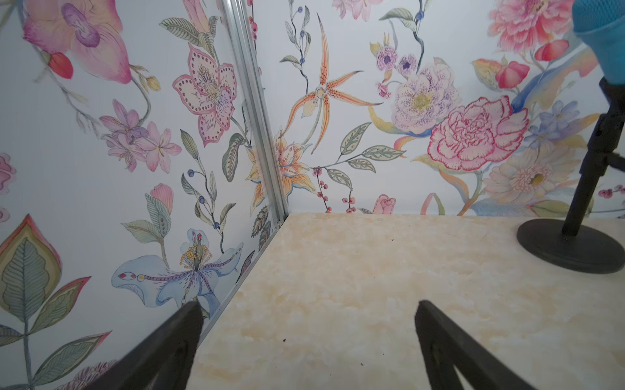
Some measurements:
1. Align with the black stand located at (567, 244): left or right?
right
2. How deep is the black stand located at (567, 244) relative to the fingertips, in the gripper's pointing direction? (in meters) Digits only.
0.194
